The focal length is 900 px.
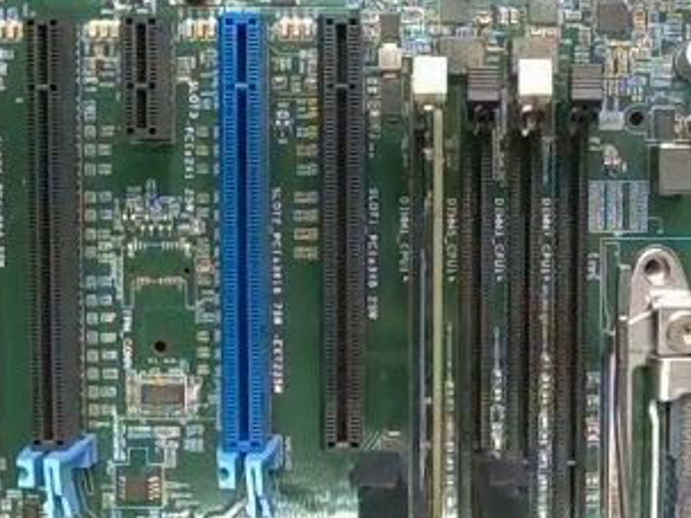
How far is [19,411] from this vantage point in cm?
20.2

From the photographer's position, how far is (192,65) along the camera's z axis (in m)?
0.192

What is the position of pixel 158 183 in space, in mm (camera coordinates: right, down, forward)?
(-40, -16, 195)

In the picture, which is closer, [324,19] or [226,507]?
[324,19]

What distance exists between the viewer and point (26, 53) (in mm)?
185

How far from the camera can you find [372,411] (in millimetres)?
196

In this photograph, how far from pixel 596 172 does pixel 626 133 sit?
10 millimetres

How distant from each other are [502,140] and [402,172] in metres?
0.022

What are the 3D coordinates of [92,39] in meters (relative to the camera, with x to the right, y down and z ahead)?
(-0.054, -0.047, 0.193)

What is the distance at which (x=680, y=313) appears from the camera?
0.609ft

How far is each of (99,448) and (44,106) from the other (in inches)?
2.94

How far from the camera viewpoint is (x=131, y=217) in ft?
0.643

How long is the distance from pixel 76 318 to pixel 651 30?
5.42 inches

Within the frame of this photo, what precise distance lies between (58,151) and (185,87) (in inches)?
1.18

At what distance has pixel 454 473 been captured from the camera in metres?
0.194

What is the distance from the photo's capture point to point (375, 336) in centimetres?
19.5

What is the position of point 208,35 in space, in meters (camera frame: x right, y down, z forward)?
(-0.029, -0.048, 0.191)

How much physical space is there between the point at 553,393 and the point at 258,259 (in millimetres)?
69

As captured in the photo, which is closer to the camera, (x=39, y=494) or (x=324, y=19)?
(x=324, y=19)

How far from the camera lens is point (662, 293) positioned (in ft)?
0.619
